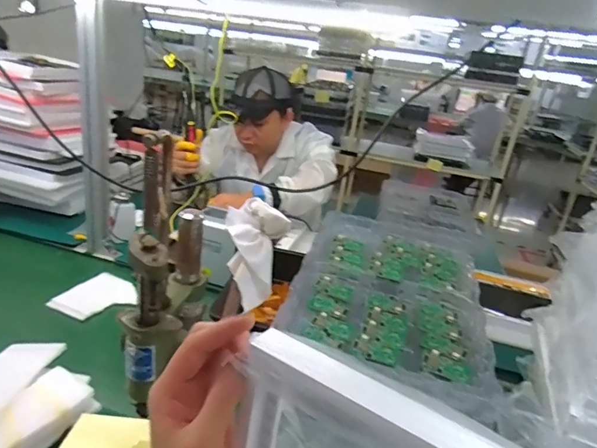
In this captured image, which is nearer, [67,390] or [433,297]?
[67,390]

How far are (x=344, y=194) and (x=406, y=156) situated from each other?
41.0 centimetres

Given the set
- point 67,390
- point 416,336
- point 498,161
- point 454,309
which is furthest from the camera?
point 498,161

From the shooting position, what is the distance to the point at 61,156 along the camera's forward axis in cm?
101.2

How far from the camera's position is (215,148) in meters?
1.29

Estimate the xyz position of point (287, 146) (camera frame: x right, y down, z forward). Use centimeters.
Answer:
(-3.2, -22.2, 127.4)

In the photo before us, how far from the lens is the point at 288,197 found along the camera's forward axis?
1.10m

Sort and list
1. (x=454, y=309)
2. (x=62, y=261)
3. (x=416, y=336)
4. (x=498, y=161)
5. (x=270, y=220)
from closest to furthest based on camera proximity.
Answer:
1. (x=270, y=220)
2. (x=416, y=336)
3. (x=454, y=309)
4. (x=62, y=261)
5. (x=498, y=161)

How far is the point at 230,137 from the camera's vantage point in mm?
1288

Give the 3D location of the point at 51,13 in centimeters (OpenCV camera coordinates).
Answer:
(-117.9, -100.5, 206.6)

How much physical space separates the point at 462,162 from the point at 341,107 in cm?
69.3

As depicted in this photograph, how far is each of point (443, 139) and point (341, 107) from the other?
0.57 metres

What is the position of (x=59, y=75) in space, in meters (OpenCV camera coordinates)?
(-0.535, -0.333, 0.968)

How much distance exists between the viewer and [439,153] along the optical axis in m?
2.36

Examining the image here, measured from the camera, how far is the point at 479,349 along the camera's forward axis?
627 mm

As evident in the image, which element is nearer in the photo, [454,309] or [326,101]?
[454,309]

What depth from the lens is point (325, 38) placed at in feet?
7.48

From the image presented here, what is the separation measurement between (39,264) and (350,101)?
1867 millimetres

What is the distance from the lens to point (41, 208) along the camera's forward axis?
3.439 ft

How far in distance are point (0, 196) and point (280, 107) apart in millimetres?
715

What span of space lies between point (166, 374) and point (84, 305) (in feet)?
2.16

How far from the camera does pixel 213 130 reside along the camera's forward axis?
1.29 meters

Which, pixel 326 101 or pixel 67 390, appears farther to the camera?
pixel 326 101
